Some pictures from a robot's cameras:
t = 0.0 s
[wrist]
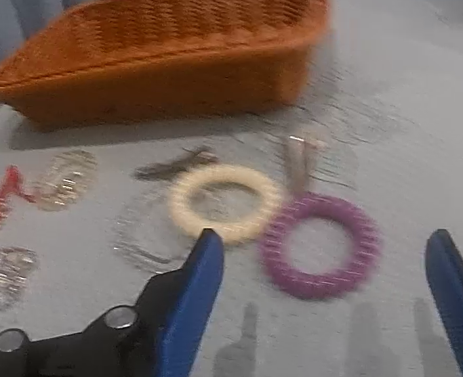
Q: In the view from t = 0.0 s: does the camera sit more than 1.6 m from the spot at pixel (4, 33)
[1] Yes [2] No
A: 2
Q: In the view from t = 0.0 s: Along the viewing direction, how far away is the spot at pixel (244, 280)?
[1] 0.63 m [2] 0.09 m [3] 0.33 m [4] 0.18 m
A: 4
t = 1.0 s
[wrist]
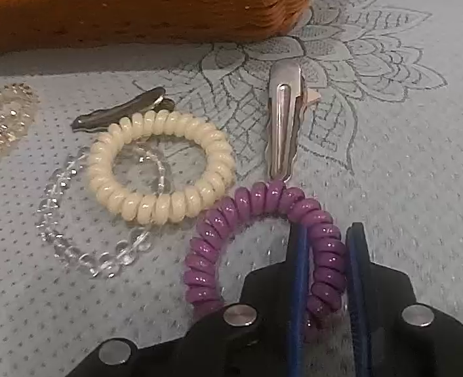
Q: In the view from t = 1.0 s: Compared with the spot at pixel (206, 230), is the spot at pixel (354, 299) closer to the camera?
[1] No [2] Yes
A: 2
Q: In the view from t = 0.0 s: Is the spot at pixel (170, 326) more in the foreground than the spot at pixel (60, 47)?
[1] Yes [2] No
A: 1
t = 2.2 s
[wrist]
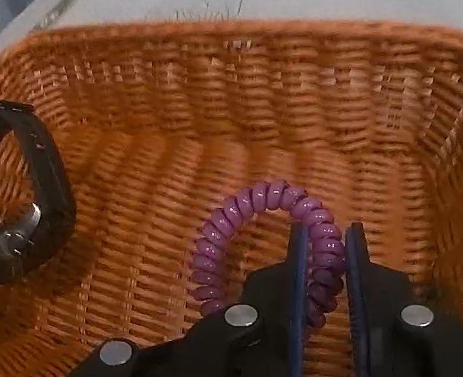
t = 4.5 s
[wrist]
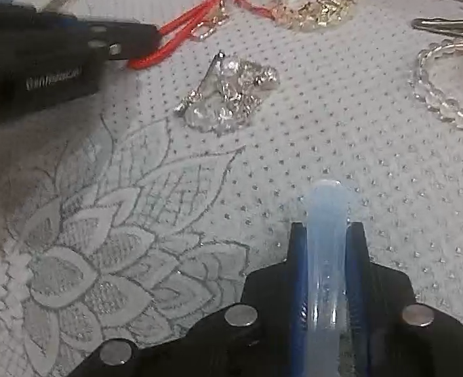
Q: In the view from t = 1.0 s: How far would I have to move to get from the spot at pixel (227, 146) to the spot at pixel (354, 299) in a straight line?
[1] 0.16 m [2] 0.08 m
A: 2
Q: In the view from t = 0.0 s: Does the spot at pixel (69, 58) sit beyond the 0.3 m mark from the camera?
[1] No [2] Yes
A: 2
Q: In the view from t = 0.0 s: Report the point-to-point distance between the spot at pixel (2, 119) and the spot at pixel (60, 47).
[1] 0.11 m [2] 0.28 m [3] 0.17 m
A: 1
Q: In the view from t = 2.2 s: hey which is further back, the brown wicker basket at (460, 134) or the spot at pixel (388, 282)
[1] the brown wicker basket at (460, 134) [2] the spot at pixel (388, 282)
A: 1
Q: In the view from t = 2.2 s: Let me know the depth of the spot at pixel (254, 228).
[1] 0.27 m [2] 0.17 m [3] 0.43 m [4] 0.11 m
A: 2
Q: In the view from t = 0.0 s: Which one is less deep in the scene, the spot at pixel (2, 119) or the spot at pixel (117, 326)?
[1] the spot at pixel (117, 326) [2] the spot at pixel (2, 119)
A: 1
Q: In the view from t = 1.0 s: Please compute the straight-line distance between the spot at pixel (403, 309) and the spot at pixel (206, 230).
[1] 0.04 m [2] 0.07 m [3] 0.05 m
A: 2
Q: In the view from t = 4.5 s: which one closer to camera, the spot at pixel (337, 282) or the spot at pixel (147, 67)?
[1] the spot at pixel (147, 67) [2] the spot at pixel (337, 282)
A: 2
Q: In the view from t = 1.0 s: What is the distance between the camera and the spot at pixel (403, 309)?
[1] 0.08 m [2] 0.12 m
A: 1
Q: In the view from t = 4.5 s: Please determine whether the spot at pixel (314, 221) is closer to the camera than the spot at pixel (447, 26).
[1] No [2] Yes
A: 2
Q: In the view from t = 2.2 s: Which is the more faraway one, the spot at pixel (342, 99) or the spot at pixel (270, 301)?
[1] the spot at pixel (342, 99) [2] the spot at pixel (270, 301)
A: 1
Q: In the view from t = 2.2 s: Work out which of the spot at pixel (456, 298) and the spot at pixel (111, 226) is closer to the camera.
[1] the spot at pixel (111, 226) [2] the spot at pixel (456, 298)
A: 2
